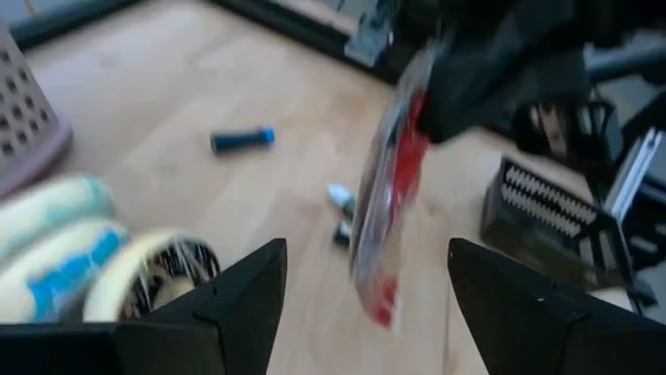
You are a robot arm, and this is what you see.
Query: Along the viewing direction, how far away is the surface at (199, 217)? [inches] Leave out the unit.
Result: 11.5
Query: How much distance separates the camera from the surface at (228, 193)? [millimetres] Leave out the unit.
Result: 316
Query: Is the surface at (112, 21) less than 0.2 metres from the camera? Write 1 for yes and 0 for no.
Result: 0
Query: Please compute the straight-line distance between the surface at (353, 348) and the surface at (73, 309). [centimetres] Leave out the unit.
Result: 18.4
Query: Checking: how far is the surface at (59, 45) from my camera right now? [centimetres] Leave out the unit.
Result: 36.8
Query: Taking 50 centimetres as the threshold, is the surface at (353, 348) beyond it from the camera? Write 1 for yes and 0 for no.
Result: 0
